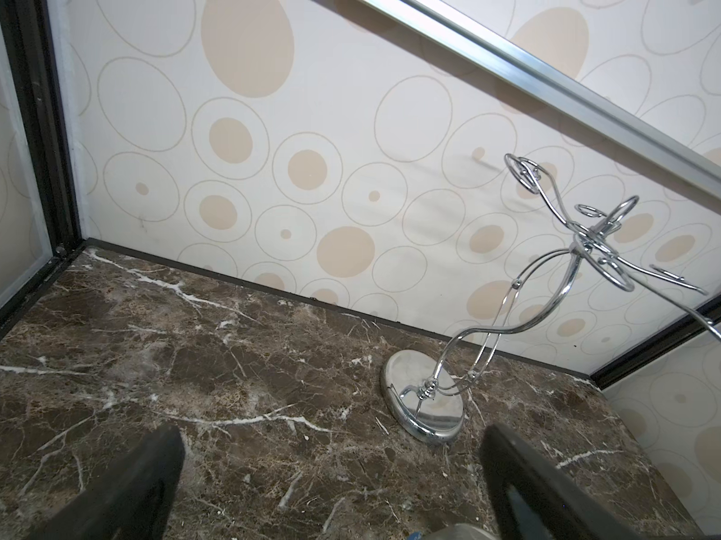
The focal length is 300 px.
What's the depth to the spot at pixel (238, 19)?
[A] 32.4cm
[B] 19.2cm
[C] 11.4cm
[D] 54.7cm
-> [A] 32.4cm
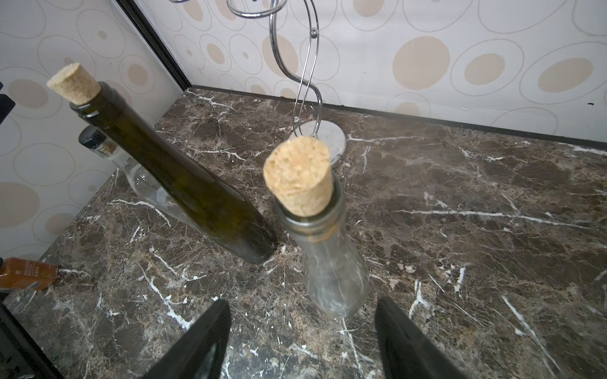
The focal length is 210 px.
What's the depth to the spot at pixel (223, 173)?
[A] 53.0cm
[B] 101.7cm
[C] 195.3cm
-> [A] 53.0cm
